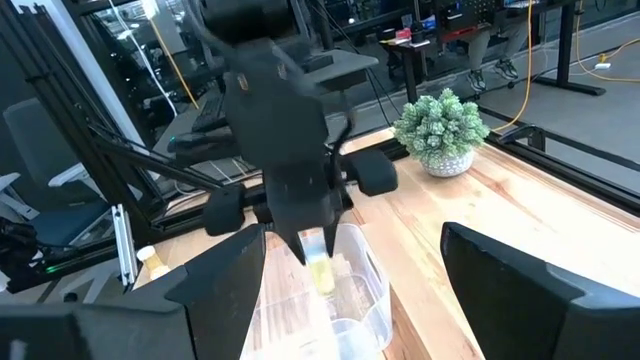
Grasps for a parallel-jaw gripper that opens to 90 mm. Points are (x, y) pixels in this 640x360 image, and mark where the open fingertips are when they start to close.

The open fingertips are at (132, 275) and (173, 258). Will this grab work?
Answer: Yes

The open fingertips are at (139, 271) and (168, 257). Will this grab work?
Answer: Yes

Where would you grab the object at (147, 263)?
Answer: [[140, 271], [167, 259]]

